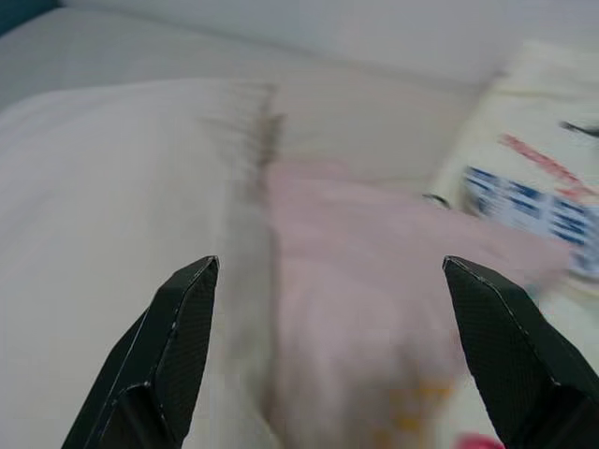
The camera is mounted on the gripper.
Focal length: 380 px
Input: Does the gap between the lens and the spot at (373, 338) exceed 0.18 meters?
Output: yes
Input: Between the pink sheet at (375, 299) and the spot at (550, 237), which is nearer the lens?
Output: Pretty sure it's the pink sheet at (375, 299).
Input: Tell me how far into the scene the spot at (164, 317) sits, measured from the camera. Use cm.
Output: 8.0 centimeters or so.
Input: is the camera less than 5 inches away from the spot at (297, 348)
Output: no
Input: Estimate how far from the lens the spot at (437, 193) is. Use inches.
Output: I'd estimate 20.8 inches.
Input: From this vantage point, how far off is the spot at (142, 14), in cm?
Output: It's roughly 101.5 centimeters from the lens.
